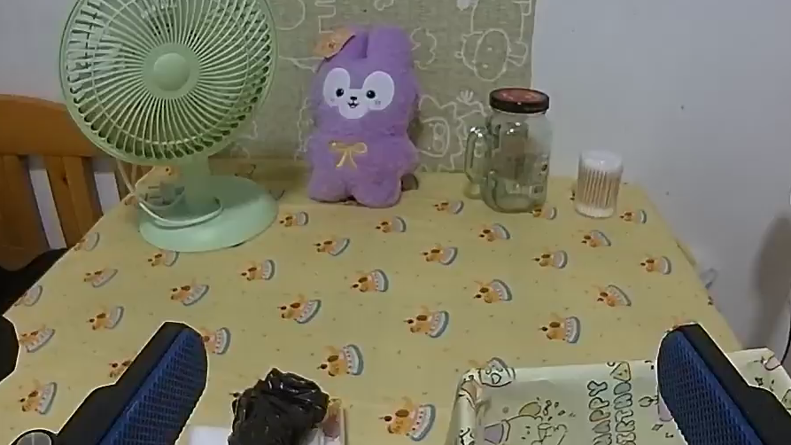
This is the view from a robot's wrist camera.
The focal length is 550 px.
<question>Moving the green desk fan and the purple plush bunny only sideways so that one eclipses the other as seen from the camera, which gets eclipsed, the purple plush bunny or the green desk fan?</question>
<answer>the purple plush bunny</answer>
<question>Which side of the purple plush bunny, left or right in the image, would need padding to protect it from a sideways knock against the green desk fan?</question>
<answer>left</answer>
<question>Which image half, left or right, should the arm drop a lid in so it shares a side with the green desk fan?</question>
<answer>left</answer>
<question>Is the sign of range_to(the green desk fan) minus range_to(the purple plush bunny) positive or negative?</question>
<answer>negative</answer>
